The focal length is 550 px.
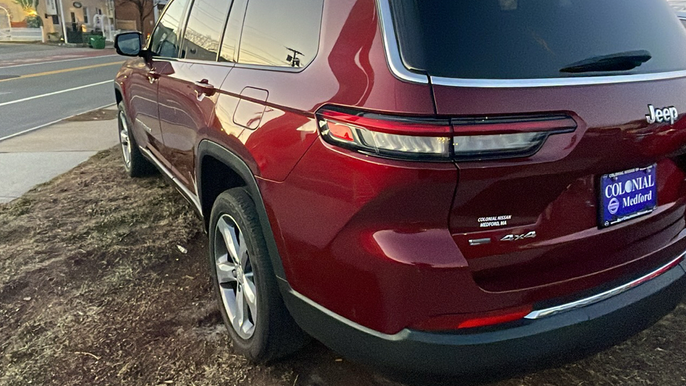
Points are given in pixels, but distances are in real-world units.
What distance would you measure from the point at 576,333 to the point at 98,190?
15.0 ft

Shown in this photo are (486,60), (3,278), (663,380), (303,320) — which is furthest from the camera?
(3,278)

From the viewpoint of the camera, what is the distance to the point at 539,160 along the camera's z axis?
5.60 ft

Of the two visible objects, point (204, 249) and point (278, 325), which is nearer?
point (278, 325)

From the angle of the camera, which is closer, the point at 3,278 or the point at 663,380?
the point at 663,380

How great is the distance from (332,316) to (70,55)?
113ft

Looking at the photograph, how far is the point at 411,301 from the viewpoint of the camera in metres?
1.74

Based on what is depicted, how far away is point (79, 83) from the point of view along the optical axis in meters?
16.4

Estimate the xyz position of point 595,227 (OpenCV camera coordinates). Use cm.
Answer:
(88, 12, 194)

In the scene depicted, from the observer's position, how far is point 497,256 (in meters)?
1.77

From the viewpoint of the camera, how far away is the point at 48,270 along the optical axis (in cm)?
358

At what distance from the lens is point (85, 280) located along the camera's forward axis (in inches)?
137

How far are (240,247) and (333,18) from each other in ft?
3.85

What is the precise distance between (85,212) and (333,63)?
3475mm

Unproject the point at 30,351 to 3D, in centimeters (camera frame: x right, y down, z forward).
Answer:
(-156, 79, 277)

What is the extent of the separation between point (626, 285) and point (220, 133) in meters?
1.84

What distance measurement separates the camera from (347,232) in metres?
1.81

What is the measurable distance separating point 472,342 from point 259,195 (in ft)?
3.27

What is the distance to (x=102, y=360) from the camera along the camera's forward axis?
2.70 metres

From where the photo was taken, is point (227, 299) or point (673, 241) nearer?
point (673, 241)

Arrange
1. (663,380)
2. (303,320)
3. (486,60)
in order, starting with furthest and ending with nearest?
(663,380) > (303,320) > (486,60)

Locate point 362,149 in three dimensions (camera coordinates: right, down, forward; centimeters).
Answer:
(6, -14, 173)

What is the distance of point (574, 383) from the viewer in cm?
258
